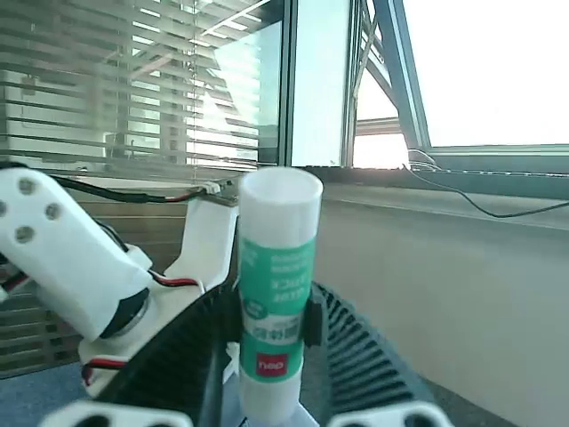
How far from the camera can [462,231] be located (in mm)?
513

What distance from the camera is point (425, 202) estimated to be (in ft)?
1.734

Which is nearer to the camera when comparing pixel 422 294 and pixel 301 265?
pixel 301 265

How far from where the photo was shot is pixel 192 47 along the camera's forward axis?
29.34 inches

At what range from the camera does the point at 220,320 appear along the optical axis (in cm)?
10.8

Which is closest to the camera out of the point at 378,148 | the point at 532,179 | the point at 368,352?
the point at 368,352

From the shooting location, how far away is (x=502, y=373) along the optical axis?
490 millimetres

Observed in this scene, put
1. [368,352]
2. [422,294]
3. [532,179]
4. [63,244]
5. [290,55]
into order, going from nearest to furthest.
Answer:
[368,352] → [63,244] → [532,179] → [422,294] → [290,55]

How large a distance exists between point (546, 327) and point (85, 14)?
2.530ft

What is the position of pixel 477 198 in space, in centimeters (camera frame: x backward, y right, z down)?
(-46.4, 21.2, -1.7)

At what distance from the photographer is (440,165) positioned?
3.076 ft

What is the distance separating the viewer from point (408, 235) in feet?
1.919

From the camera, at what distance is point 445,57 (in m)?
0.901

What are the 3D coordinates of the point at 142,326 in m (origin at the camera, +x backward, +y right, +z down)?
(-0.148, -0.056, 0.042)

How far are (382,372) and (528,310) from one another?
0.452m

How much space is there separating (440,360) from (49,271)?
1.824 ft

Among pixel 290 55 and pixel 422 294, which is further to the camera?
pixel 290 55

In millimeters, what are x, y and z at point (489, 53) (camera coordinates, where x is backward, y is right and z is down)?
(-820, 397, -326)

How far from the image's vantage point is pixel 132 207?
0.708 metres

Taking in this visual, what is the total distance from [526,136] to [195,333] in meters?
0.859

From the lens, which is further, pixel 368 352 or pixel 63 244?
pixel 63 244

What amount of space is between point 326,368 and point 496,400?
1.695ft
